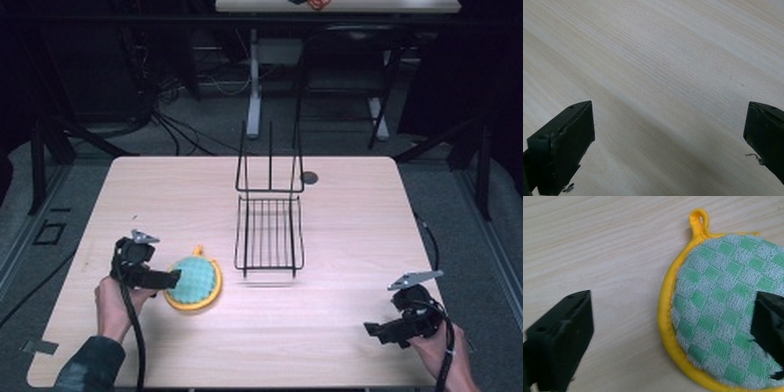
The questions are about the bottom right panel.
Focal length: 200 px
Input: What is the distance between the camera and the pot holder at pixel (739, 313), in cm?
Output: about 12.9 centimeters
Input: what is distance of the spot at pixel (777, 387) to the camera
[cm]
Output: about 12.5 centimeters
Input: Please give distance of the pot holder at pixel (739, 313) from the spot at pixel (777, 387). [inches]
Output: about 2.1 inches
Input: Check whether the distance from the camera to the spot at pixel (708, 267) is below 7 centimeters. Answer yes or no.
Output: no
